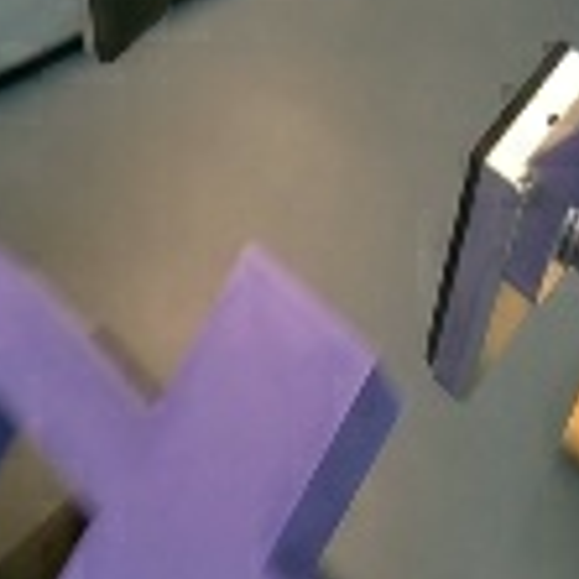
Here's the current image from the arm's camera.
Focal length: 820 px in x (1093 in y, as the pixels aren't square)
Input: What's the depth to the surface at [305, 221]?
[1] 6.9 centimetres
[2] 67.1 centimetres
[3] 14.7 centimetres
[4] 31.4 centimetres
Output: [4]
Input: So how far away from us is the surface at [91, 383] in this picture?
[1] 7.9 centimetres
[2] 15.5 centimetres
Output: [2]
Input: I need to know which of the surface at [482, 206] and the surface at [294, 399] is farther from the camera.
[1] the surface at [294, 399]
[2] the surface at [482, 206]
Output: [1]
Input: Please tell me the depth of the surface at [346, 414] as seen from the camera.
[1] 27.7 centimetres
[2] 14.0 centimetres
Output: [2]
Input: I want to know how far the surface at [362, 18] is from the camera.
[1] 41.6 centimetres
[2] 19.4 centimetres
Output: [1]
Input: Now find how far the surface at [362, 18] is from the surface at [461, 555].
[1] 35.5 centimetres
[2] 24.0 centimetres
[3] 52.6 centimetres
[4] 16.2 centimetres
Output: [2]
Input: How far into the scene is the surface at [461, 555], counting from the camera?
[1] 51.7 centimetres
[2] 10.9 centimetres
[3] 112.4 centimetres
[4] 23.8 centimetres
Output: [4]
Input: How far is the surface at [305, 221] located from the surface at [482, 206]?
[1] 71.4 centimetres
[2] 20.3 centimetres
[3] 38.1 centimetres
Output: [2]
